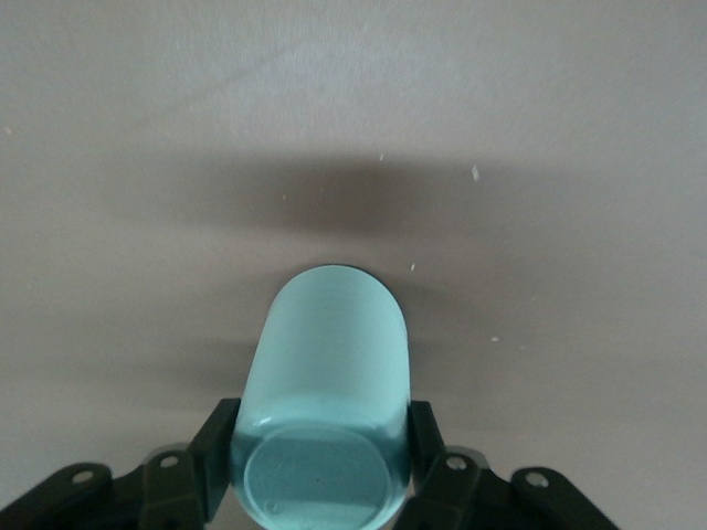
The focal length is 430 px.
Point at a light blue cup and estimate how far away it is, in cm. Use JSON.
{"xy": [320, 463], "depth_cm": 12.5}
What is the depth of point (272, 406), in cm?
12.9
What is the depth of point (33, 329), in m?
0.209
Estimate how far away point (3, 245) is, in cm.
19.6
